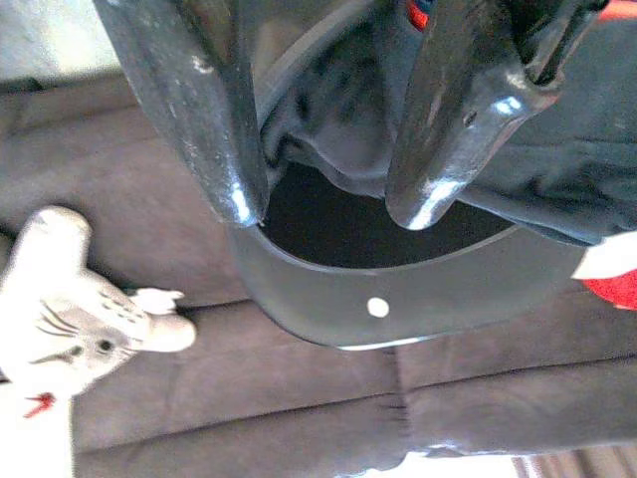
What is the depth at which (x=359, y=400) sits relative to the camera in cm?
99.6

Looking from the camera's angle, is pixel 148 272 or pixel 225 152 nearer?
pixel 225 152

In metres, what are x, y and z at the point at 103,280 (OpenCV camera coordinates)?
(-0.413, 0.072, 0.759)

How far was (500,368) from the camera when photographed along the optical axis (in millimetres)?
979

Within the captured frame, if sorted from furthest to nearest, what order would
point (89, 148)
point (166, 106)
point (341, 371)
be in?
point (341, 371) → point (89, 148) → point (166, 106)

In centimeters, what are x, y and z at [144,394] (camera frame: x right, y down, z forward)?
(-42.4, 37.1, 96.6)

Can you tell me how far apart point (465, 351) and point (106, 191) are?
0.86 metres

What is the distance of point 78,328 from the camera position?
0.71 meters

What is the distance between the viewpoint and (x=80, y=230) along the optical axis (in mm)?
642

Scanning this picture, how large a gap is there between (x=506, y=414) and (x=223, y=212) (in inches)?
42.74

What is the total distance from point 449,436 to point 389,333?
26.93 inches

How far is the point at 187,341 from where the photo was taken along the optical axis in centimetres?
95.9

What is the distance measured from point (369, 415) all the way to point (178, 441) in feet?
1.55

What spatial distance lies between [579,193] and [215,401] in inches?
36.91

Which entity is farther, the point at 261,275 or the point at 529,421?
the point at 529,421

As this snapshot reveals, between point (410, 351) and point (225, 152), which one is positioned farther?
point (410, 351)

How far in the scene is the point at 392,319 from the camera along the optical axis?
45.3 cm

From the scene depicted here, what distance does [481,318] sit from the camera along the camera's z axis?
0.46 m

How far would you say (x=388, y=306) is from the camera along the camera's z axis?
0.45 metres

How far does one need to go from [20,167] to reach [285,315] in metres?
0.55

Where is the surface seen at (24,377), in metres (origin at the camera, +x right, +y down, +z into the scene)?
(-0.507, 0.233, 0.680)

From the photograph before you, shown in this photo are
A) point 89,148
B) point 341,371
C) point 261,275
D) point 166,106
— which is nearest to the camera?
point 166,106

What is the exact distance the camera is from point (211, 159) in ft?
0.23
